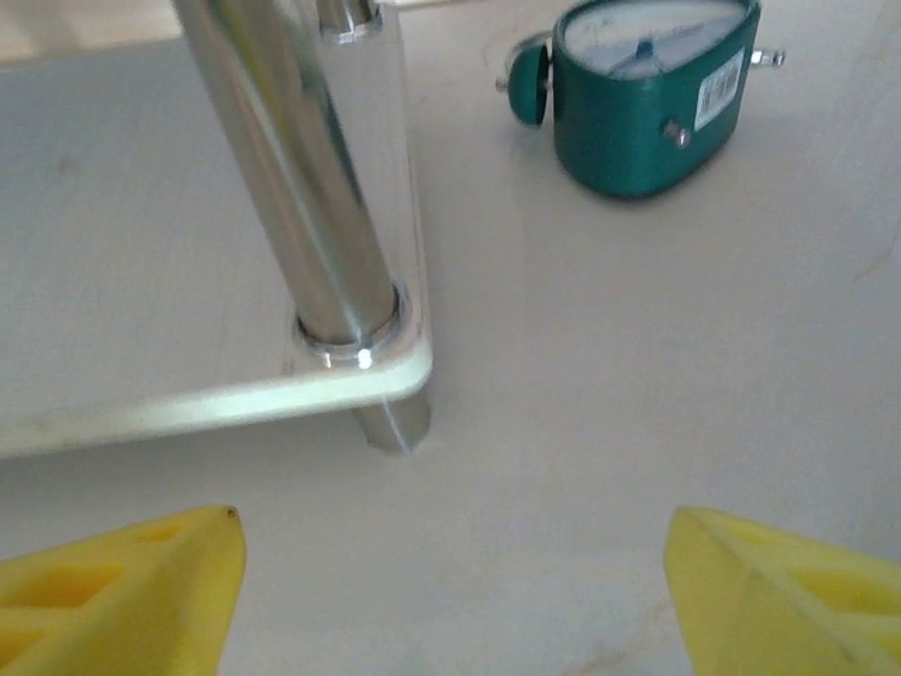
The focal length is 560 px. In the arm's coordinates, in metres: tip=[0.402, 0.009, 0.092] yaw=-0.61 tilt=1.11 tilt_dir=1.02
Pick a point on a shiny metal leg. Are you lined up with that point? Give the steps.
Shiny metal leg: pixel (396, 426)
Where the gripper would land, going straight down: (486, 618)
Gap right in the picture ~ -0.026 m
Gap up in the picture ~ 0.055 m
Picture right, in the arm's axes = (cos(yaw), sin(yaw)) = (cos(-0.61), sin(-0.61)) = (0.820, -0.573)
Picture up, in the arm's axes = (-sin(yaw), cos(yaw)) = (0.573, 0.820)
Move = gap right * picture right + gap up * picture up = -0.026 * (0.820, -0.573) + 0.055 * (0.573, 0.820) = (0.010, 0.060) m
Target = tip + move = (0.402, 0.009) + (0.010, 0.060) = (0.412, 0.069) m
Length of the move = sqrt(0.010**2 + 0.060**2) = 0.061 m
Lined up (within 0.02 m)? 0.061 >= 0.02, so no
